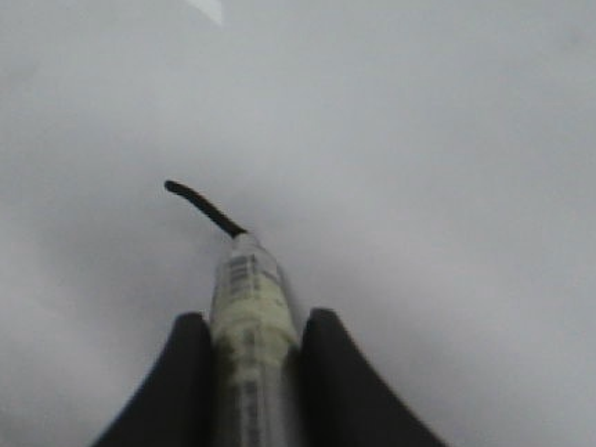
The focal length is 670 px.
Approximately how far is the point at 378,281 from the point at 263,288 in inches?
3.04

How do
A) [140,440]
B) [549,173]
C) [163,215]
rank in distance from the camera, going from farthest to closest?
[163,215], [549,173], [140,440]

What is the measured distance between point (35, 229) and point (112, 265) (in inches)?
1.10

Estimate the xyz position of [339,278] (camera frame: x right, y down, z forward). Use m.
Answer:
(0.011, 0.014, 0.180)

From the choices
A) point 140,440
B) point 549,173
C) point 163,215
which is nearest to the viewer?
point 140,440

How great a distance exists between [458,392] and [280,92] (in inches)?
3.57

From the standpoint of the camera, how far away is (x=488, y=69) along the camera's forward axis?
17.1 cm

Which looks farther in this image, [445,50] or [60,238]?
[60,238]

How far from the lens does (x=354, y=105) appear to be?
180 millimetres

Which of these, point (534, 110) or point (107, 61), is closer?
point (534, 110)

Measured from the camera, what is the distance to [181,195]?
0.190 m

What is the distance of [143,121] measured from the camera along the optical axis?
0.191 meters

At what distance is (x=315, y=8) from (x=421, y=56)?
0.102 ft

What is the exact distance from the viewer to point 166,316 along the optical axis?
0.195 metres

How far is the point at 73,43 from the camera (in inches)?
7.67

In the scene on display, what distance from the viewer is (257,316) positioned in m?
0.093

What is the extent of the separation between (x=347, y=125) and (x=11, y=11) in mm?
109

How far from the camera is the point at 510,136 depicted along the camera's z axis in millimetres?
171

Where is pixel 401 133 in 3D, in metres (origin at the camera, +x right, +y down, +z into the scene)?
(0.027, -0.023, 0.177)

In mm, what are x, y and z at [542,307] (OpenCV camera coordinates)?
(60, 20, 172)

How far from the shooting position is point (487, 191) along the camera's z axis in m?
0.173

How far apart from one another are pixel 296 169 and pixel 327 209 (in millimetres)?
14

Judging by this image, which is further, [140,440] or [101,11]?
[101,11]
